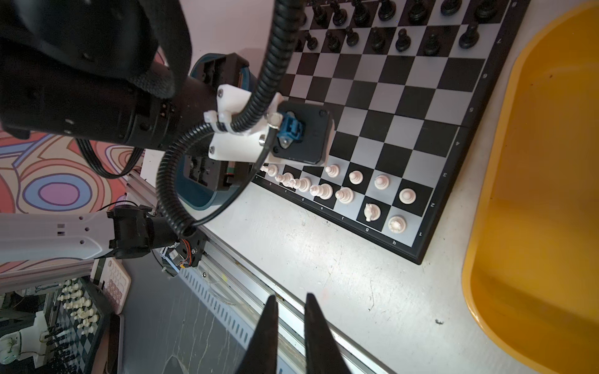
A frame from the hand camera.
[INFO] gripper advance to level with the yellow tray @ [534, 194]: 10.6 cm
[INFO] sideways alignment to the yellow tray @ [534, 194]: Right 23.0 cm
